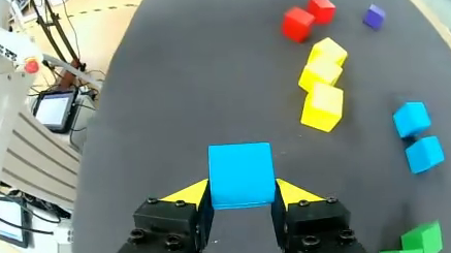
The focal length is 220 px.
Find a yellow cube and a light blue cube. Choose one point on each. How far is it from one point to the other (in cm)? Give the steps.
Yellow cube: at (322, 107), depth: about 17.7 cm
Light blue cube: at (412, 120), depth: about 18.5 cm
Difference in the image plane: about 11.3 cm
Depth difference = 18.5 - 17.7 = 0.8 cm
Distance = sqrt(difference in the image plane^2 + depth difference^2) = sqrt(11.3^2 + 0.8^2) = 11.3 cm
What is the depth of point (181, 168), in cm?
16.7
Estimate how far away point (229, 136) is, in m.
0.188
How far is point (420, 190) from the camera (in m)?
0.166
